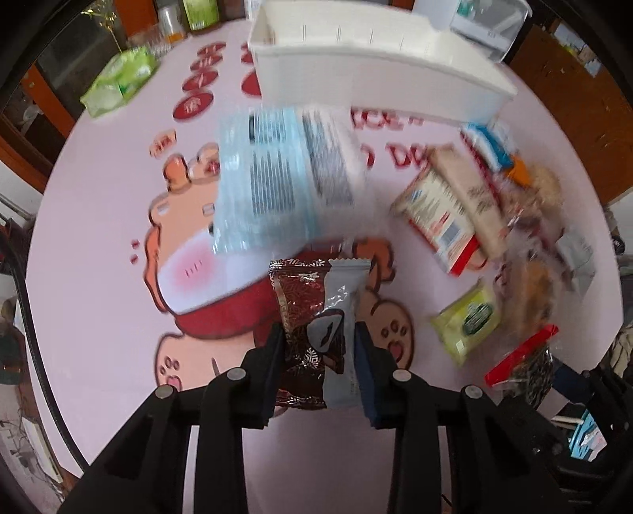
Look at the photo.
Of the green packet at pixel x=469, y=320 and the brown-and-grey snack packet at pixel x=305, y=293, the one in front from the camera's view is the brown-and-grey snack packet.
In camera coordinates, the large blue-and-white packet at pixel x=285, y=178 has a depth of 16.8 cm.
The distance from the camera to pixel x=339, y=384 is 11.2 cm.
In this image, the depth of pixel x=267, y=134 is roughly 17.9 cm.
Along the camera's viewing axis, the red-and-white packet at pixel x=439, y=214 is 18.3 cm out.
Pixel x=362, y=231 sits 17.5 cm from the camera.
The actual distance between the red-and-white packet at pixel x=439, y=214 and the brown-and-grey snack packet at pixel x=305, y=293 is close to 14.1 cm.
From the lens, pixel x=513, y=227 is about 18.9 cm away.
